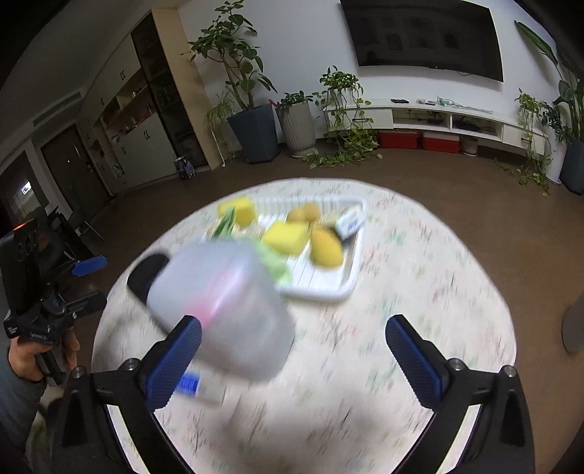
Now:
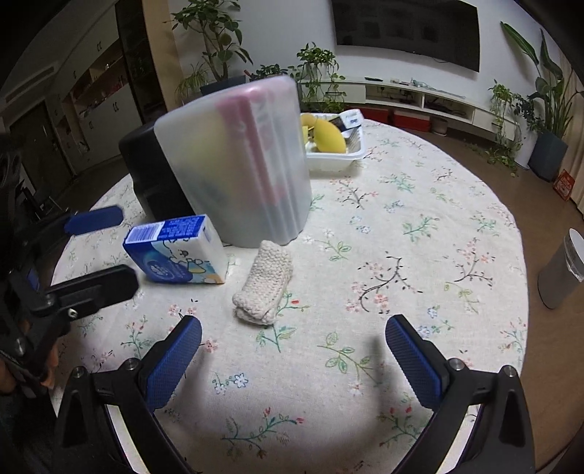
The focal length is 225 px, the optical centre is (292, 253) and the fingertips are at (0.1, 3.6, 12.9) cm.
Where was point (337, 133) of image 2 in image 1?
[333, 245]
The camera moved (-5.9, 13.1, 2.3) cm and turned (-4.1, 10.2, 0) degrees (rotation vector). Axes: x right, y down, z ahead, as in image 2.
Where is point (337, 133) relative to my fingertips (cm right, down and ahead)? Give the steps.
Same point in image 1: (333, 245)
Lens distortion: too large to triangulate
Depth ~ 26.4 cm
Right of the camera ~ 5.9 cm
Down from the camera ~ -16.1 cm
Offset = (right, down, depth) - fingertips = (5.9, -16.1, 26.4) - (0.1, 3.6, 12.9) = (5.8, -19.7, 13.5) cm
Between the fingers? no
